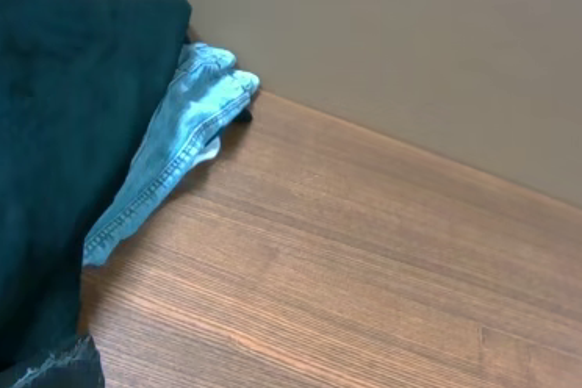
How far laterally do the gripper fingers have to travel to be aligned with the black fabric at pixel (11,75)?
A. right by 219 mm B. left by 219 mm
B.
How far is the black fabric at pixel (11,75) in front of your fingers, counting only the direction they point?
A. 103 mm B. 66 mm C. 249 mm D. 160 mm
C.
